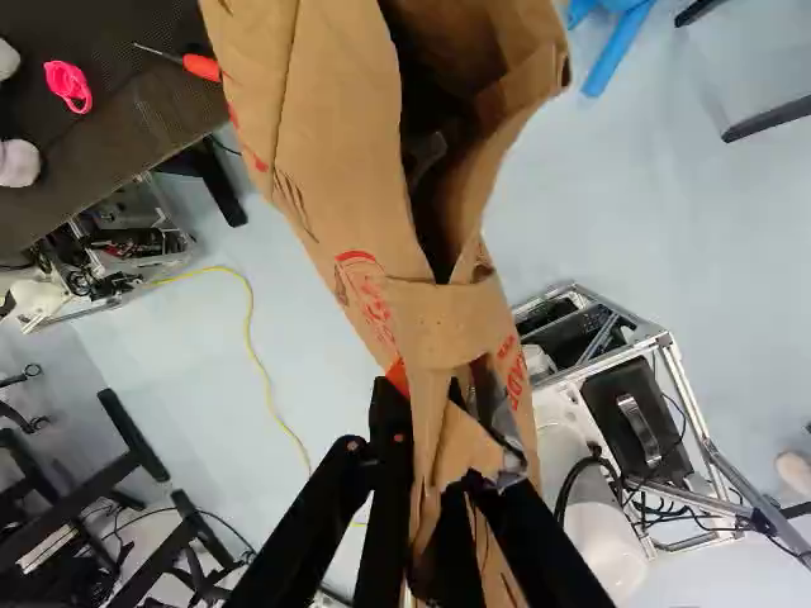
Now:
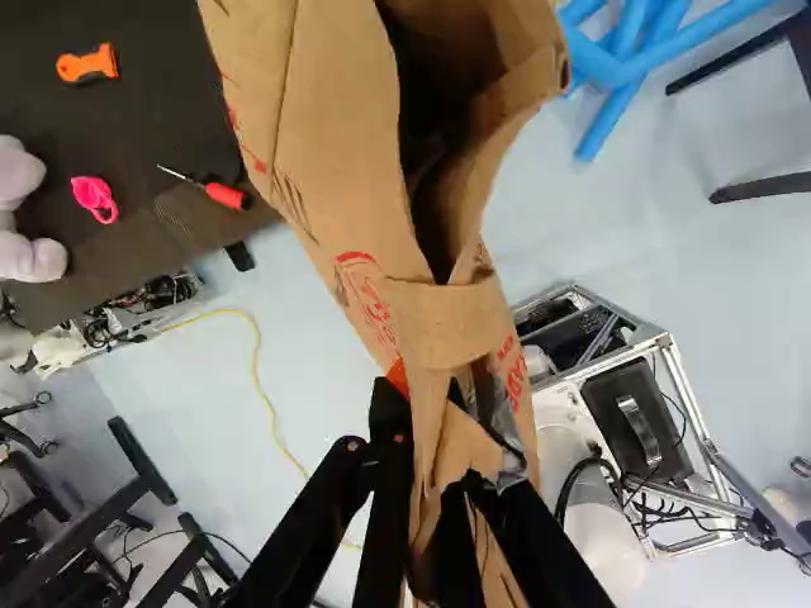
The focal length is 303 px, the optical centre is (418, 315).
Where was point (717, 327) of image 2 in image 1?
[731, 277]
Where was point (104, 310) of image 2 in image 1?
[86, 252]
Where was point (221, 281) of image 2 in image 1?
[212, 240]
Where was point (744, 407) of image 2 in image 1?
[759, 364]
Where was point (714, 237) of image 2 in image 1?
[727, 179]
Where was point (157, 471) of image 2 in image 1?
[149, 447]
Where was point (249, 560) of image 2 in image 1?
[244, 542]
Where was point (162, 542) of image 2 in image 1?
[154, 520]
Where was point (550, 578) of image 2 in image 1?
on the gripper
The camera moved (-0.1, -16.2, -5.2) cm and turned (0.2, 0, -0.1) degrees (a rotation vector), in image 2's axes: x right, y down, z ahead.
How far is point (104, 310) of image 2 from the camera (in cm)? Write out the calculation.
Same point in image 1: (86, 252)
Lens distortion: too large to triangulate
Depth ≈ 88.3 cm
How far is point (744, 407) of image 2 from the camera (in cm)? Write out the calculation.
Same point in image 1: (759, 364)
Lens distortion: too large to triangulate
Depth ≈ 110.3 cm
